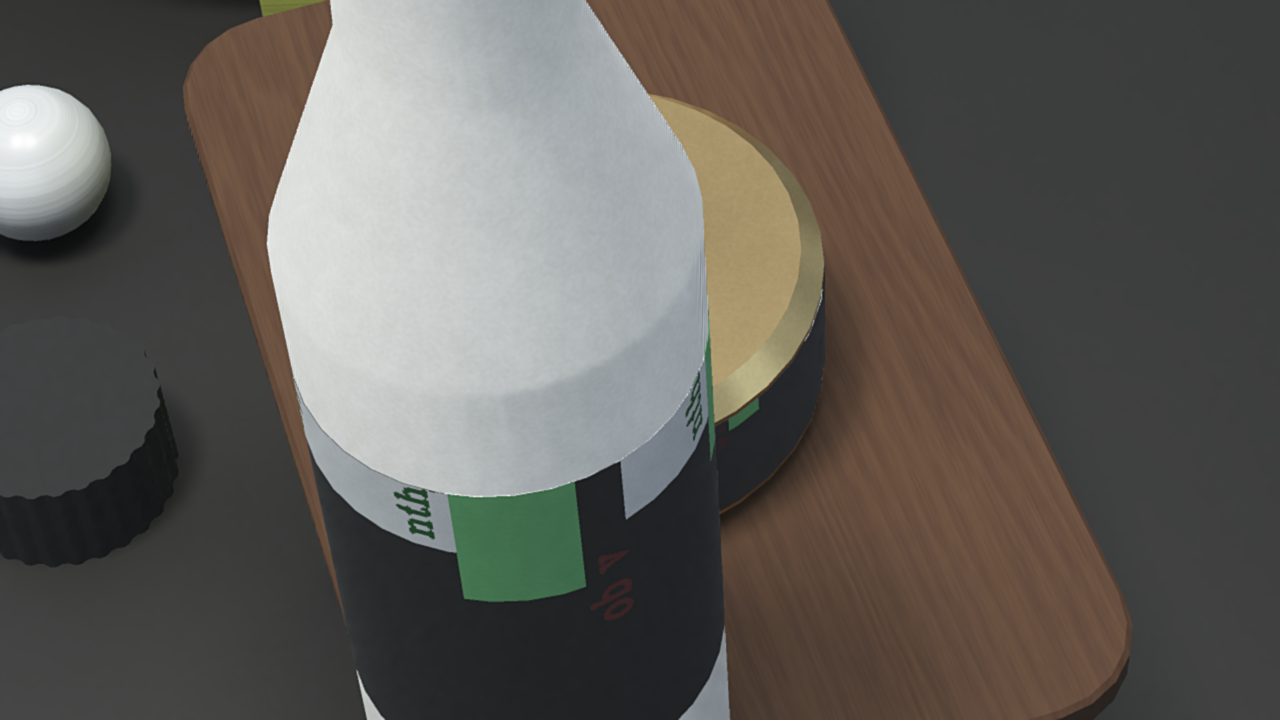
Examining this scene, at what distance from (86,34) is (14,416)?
0.155 m

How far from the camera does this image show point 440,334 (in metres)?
0.433

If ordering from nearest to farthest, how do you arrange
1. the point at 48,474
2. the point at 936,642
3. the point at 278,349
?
the point at 936,642, the point at 278,349, the point at 48,474

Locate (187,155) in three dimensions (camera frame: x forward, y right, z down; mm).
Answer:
(877, -119, -54)

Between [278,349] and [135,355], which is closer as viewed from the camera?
[278,349]

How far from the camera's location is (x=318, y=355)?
44.7 cm

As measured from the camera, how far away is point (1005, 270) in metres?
0.839

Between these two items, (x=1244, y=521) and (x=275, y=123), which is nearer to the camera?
(x=275, y=123)

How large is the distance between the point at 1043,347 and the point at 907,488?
0.775 feet

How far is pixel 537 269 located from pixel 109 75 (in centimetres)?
48.9

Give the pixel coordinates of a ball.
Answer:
(49, 163)

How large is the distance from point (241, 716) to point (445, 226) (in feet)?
1.196

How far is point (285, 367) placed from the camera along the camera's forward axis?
0.618 meters

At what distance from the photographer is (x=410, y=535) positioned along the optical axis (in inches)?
18.41

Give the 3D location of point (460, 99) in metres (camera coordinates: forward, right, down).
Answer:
(0.413, -0.022, -0.032)

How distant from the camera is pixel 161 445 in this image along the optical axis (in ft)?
2.606

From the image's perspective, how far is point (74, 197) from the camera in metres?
0.839

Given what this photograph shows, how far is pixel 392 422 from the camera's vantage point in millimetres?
447
